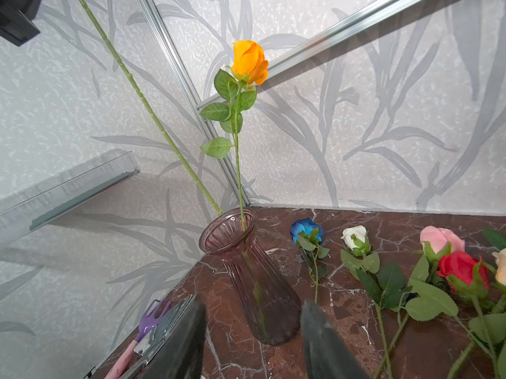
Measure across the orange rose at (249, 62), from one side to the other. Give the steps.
Physical size ≈ 6.0 cm
Edge pixels: (233, 62), (267, 63)
Size in pixels = √((267 − 233)² + (63 − 62)²) = 34 px
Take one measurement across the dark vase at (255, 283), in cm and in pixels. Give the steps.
Physical size ≈ 22.6 cm
Edge pixels: (220, 216), (285, 341)
Size in pixels = √((285 − 220)² + (341 − 216)²) = 141 px
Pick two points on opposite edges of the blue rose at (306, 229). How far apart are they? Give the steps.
Physical size ≈ 7.6 cm
Edge pixels: (290, 231), (322, 229)
Size in pixels = √((322 − 290)² + (231 − 229)²) = 32 px
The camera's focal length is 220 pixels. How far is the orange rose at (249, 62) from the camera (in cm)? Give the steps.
Distance from the camera = focal length × physical size ÷ size in pixels = 220 × 6.0 ÷ 34 = 38.8 cm
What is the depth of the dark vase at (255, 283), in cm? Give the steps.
Distance from the camera = focal length × physical size ÷ size in pixels = 220 × 22.6 ÷ 141 = 35.3 cm
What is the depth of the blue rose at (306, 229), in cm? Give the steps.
Distance from the camera = focal length × physical size ÷ size in pixels = 220 × 7.6 ÷ 32 = 52.2 cm
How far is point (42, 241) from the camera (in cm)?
52.9
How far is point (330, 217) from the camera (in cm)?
60.1
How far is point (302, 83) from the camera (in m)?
0.53
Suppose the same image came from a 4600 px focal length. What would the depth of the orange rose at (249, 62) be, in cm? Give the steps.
Distance from the camera = focal length × physical size ÷ size in pixels = 4600 × 6.0 ÷ 34 = 811.8 cm
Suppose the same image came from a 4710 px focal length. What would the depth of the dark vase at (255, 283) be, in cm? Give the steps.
Distance from the camera = focal length × physical size ÷ size in pixels = 4710 × 22.6 ÷ 141 = 754.9 cm
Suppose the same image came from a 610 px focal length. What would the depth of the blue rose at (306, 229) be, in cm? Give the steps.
Distance from the camera = focal length × physical size ÷ size in pixels = 610 × 7.6 ÷ 32 = 144.9 cm
